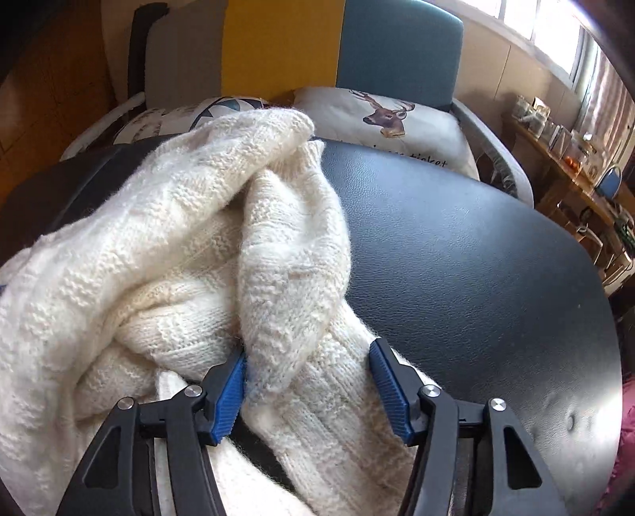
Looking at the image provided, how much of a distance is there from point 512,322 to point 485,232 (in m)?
0.10

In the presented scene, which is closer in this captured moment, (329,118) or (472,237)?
(472,237)

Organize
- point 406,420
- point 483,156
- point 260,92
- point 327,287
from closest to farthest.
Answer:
point 406,420, point 327,287, point 483,156, point 260,92

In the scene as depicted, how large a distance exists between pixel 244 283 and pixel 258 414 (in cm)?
6.4

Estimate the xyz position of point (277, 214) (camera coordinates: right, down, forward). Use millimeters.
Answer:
(-20, -35, 134)

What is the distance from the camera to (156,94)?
1.939 ft

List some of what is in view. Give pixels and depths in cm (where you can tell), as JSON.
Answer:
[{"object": "sweater", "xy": [166, 254], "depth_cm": 11.3}, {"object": "cluttered wooden shelf", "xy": [572, 158]}, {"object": "deer-print cushion", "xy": [385, 118], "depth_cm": 47.7}, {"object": "knit", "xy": [289, 286], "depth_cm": 11.3}]

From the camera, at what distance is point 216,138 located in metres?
0.14

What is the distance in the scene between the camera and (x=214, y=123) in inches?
6.01

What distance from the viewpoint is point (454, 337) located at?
0.14 metres

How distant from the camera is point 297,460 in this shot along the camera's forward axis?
0.09 m

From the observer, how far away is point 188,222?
0.383 ft

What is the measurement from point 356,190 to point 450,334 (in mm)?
145

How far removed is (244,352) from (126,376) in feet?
0.25

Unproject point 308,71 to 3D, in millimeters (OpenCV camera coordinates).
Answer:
(-12, -619, 544)

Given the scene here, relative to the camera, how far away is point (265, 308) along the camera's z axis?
0.11 m

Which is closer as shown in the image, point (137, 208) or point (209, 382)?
point (209, 382)

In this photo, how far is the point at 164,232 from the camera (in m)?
0.11
